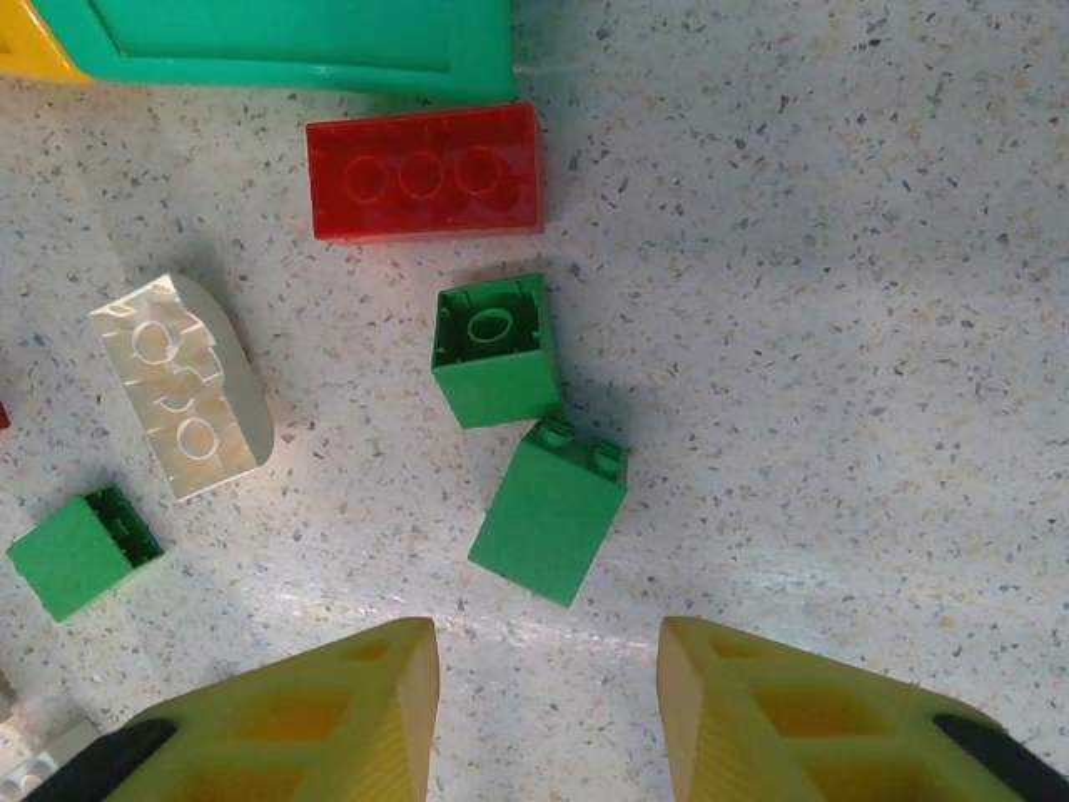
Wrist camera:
<question>how big is the long red brick near 425,171 lengthwise
Measure in centimeters. Tell me briefly.</question>
<answer>That's around 6.6 centimeters.</answer>
<question>Find the depth of the long red brick near 425,171. Measure in centimeters. Tell me briefly.</question>
<answer>I'd estimate 17.9 centimeters.</answer>
<question>The long red brick near 425,171: how wide? Measure in centimeters. Tell me briefly.</question>
<answer>Looks like 3.2 centimeters.</answer>
